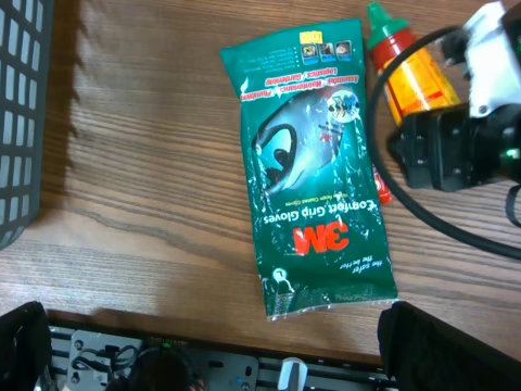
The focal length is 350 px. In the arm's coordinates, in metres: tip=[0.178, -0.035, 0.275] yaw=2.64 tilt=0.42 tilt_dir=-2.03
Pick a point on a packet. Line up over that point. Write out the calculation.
Packet: pixel (295, 70)
Going straight down, the gripper lands at: (224, 216)
Gap right in the picture ~ 0.067 m
Gap up in the picture ~ 0.146 m
Picture right, in the arm's axes = (cos(yaw), sin(yaw)) = (cos(2.64), sin(2.64)) = (-0.877, 0.481)
Picture up, in the arm's axes = (-sin(yaw), cos(yaw)) = (-0.481, -0.877)
Move = gap right * picture right + gap up * picture up = 0.067 * (-0.877, 0.481) + 0.146 * (-0.481, -0.877) = (-0.129, -0.096) m
Target = tip + move = (0.178, -0.035) + (-0.129, -0.096) = (0.049, -0.131) m
Distance to move = sqrt((-0.129)**2 + (-0.096)**2) = 0.161 m
Lined up before moving (within 0.02 m)? 0.161 >= 0.02, so no
